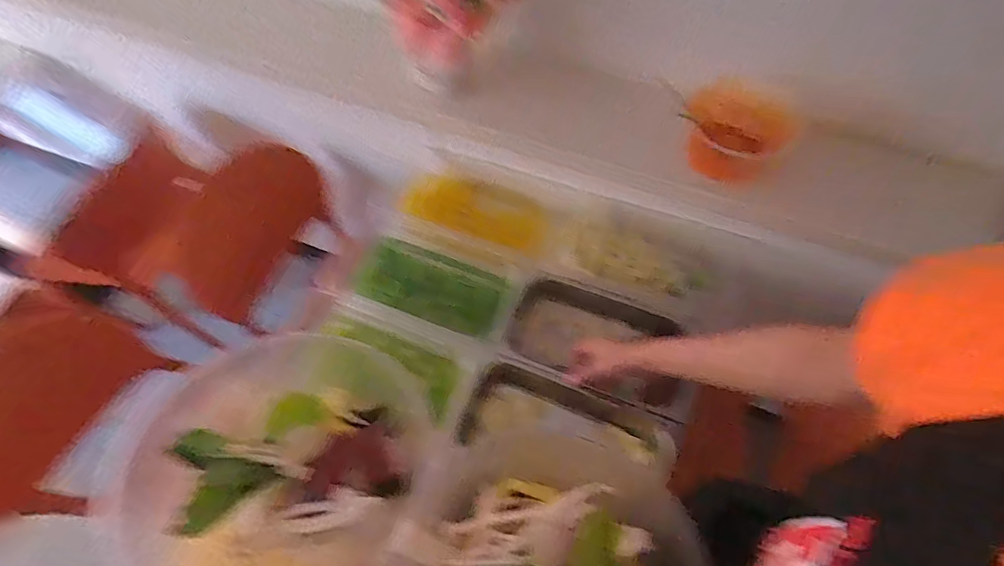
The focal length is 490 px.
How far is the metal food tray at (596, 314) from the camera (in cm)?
81.9
